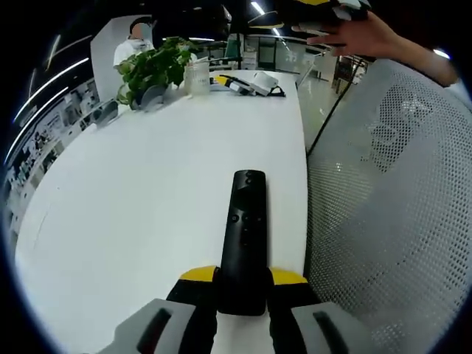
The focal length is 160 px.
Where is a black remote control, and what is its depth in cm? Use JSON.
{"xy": [241, 274], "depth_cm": 9.8}
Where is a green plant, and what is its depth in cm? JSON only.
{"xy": [159, 68], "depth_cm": 38.7}
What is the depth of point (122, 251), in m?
0.122
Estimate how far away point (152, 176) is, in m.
0.197
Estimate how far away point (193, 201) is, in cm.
16.9
